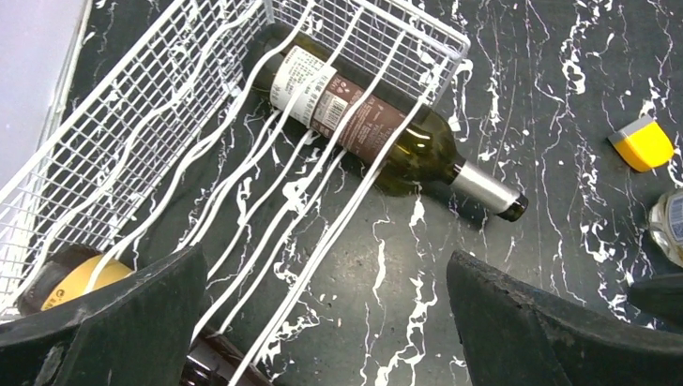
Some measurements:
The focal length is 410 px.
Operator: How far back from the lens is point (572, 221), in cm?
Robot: 42.5 centimeters, roughly.
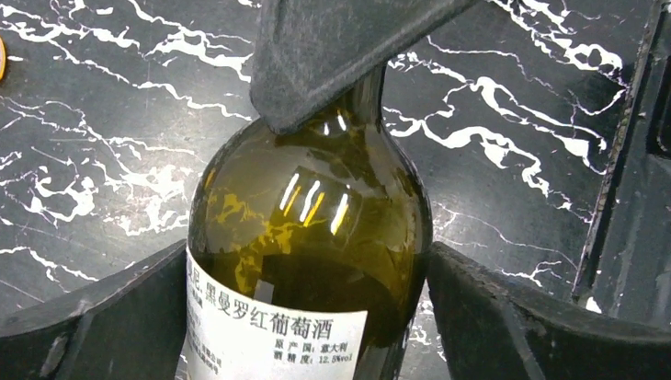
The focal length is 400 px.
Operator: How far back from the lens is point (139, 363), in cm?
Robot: 9.8 centimeters, roughly.
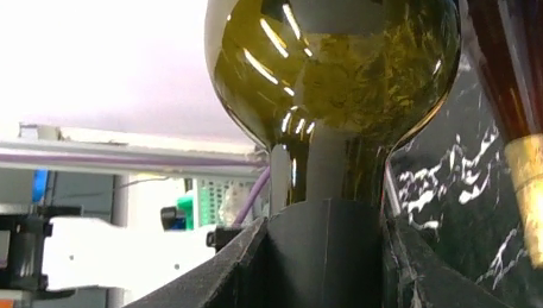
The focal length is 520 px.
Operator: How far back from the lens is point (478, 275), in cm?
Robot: 33.4 centimeters, roughly.
